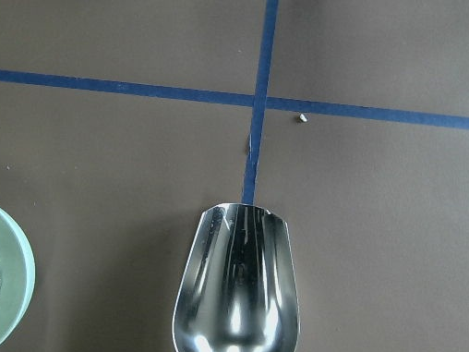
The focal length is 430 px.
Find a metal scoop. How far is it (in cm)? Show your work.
Position in the image: (234, 318)
Edge pixels: (173, 323), (298, 323)
Span in pixels = 298 - 173 = 125 px
True span ≈ 9.9 cm
Distance from the camera = focal length × true span / span in pixels = 430 × 9.9 / 125 = 34.1 cm
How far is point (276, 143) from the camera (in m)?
0.367
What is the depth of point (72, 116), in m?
0.376
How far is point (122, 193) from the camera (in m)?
0.373
